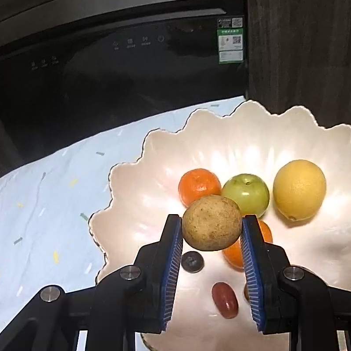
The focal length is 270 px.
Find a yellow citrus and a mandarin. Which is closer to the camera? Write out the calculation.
Yellow citrus: pixel (298, 189), depth ≈ 23.6 cm
Mandarin: pixel (199, 185), depth ≈ 27.0 cm
Depths: 23.6 < 27.0
Closer: yellow citrus
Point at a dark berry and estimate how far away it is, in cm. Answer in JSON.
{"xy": [193, 260], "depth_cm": 23.0}
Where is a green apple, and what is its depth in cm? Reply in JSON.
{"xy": [245, 192], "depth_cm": 24.5}
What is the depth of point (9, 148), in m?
0.564
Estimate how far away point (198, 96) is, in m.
0.514
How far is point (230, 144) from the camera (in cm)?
31.9
